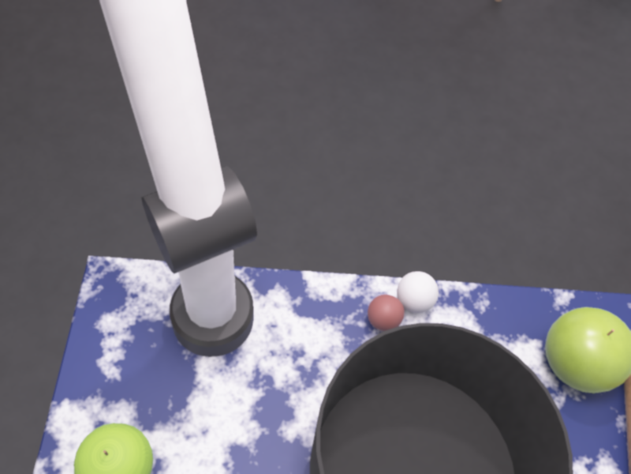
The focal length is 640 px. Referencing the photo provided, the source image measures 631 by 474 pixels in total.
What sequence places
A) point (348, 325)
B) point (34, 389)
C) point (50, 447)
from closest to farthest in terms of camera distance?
point (50, 447)
point (348, 325)
point (34, 389)

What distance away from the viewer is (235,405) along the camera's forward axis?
2.009 ft

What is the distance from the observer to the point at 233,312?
0.618 meters

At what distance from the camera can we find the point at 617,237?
1.627 m

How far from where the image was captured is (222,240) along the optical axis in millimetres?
476

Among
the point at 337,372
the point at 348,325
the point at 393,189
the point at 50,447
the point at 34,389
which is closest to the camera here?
the point at 337,372

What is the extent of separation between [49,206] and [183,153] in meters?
1.247

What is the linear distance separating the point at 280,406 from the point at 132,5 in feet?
1.301

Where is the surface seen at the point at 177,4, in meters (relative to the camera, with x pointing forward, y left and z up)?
(0.366, 0.078, 0.132)

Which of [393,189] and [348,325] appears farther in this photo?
[393,189]

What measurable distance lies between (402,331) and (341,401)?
0.117m

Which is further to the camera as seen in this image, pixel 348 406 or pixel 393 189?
pixel 393 189

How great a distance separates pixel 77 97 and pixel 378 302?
1361 millimetres

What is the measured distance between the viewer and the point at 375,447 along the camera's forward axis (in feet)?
1.963

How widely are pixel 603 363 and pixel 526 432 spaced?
0.099 metres

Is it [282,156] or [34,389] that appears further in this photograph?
[282,156]

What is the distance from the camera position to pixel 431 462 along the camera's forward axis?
595mm

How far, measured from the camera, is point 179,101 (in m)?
0.398

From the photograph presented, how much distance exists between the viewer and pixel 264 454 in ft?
1.940

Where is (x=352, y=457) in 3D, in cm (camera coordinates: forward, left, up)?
(59.2, -3.5, -20.3)

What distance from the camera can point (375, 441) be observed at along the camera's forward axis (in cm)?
60.1

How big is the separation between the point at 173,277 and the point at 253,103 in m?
1.161

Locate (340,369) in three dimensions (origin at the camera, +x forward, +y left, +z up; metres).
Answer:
(0.519, -0.020, -0.107)
